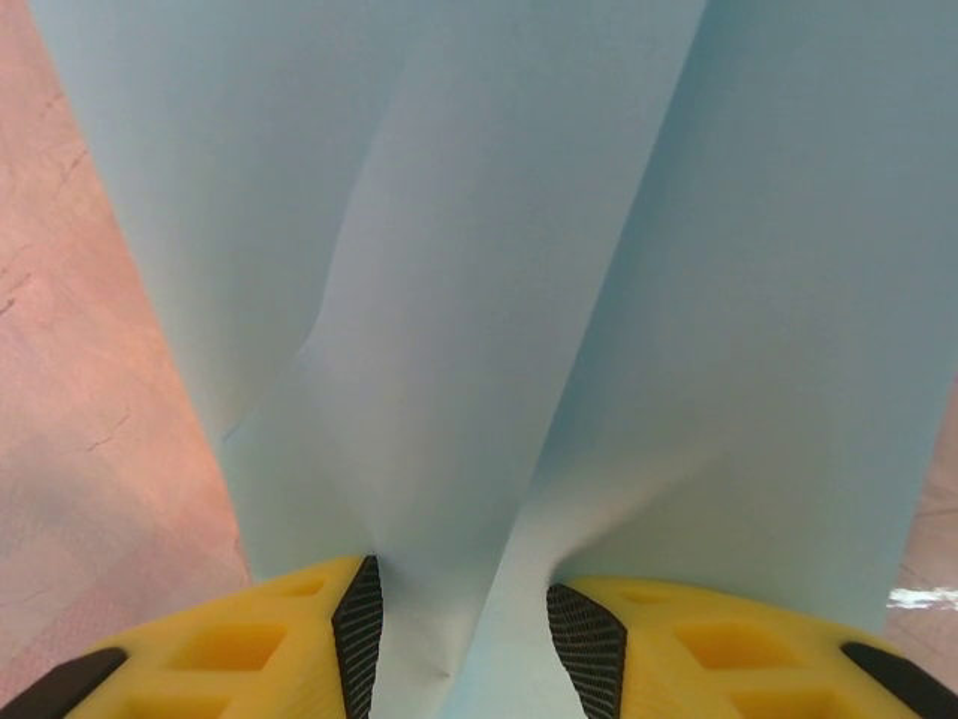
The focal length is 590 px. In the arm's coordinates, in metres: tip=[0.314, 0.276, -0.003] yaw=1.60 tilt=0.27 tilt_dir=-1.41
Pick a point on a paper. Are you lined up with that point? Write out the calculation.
Paper: at (487, 306)
Spot straight below the gripper: (481, 583)
Gap right in the picture ≈ 0.001 m
Gap up in the picture ≈ 0.049 m
Picture right, in the arm's axes = (cos(yaw), sin(yaw)) = (cos(1.60), sin(1.60)) = (-0.029, 1.000)
Picture up, in the arm's axes = (-sin(yaw), cos(yaw)) = (-1.000, -0.029)
Move = gap right × picture right + gap up × picture up = 0.001 × (-0.029, 1.000) + 0.049 × (-1.000, -0.029) = (-0.049, 0.000) m
Goal = tip + move = (0.314, 0.276) + (-0.049, 0.000) = (0.265, 0.276) m
Length of the move = √((-0.049)² + 0.000²) = 0.049 m
Lined up (within 0.02 m)? 0.049 ≥ 0.02, so no
